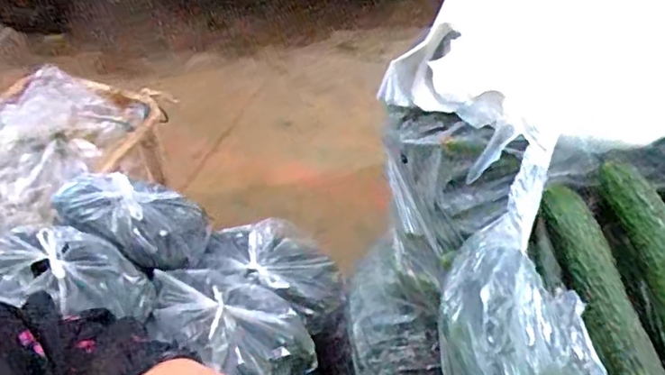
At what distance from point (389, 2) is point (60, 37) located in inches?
52.71

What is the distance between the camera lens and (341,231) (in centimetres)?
191.6

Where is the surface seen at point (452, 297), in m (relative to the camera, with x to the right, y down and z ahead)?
(0.108, 0.099, 0.515)

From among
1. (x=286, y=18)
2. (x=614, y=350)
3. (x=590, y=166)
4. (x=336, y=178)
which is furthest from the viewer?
(x=286, y=18)

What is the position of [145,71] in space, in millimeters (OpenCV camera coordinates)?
(-713, -442, 2191)

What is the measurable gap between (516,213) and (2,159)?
49.69 inches

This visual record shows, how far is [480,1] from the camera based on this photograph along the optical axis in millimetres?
706

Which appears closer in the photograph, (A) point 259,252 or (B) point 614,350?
(B) point 614,350

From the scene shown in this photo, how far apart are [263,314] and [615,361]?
703 millimetres

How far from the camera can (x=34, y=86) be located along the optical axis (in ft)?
4.806

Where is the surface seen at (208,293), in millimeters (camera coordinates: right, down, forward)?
(-238, 203, 1101)

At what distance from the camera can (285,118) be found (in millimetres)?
2123

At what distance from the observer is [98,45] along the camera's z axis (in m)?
2.184

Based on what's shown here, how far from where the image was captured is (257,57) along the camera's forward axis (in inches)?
83.93

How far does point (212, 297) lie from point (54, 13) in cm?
159.1

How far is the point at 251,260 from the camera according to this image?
1.175 meters

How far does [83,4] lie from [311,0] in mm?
874

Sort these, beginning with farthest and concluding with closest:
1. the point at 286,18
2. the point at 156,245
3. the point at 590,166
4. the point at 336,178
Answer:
the point at 286,18, the point at 336,178, the point at 156,245, the point at 590,166

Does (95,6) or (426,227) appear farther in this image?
(95,6)

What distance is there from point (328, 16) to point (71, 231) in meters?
1.662

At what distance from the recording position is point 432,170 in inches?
25.66

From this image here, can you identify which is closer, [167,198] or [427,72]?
[427,72]

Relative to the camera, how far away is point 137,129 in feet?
4.767
